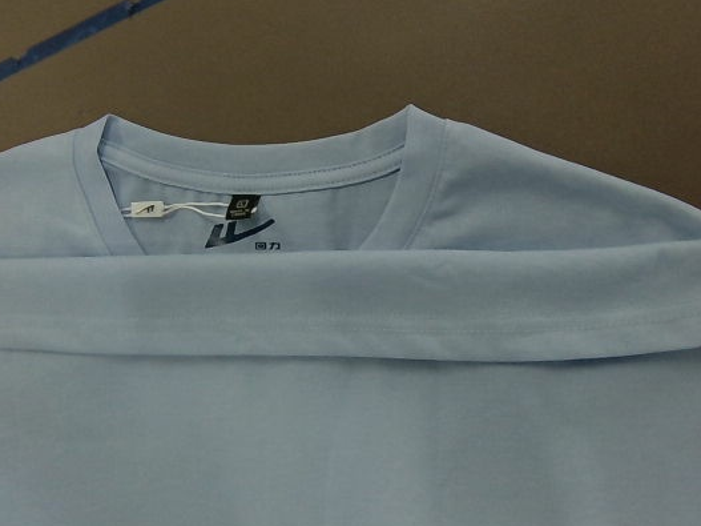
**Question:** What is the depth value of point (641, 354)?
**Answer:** 25.9 cm, roughly.

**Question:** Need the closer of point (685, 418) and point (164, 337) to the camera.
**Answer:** Point (685, 418) is in front.

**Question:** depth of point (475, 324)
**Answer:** Around 27.1 cm.

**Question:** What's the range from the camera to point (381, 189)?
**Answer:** Roughly 28.5 cm from the viewpoint.

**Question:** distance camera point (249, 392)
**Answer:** The depth is 29.8 cm.

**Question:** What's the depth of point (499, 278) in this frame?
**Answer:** 26.5 cm or so.

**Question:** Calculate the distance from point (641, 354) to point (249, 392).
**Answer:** They're about 17.7 cm apart.

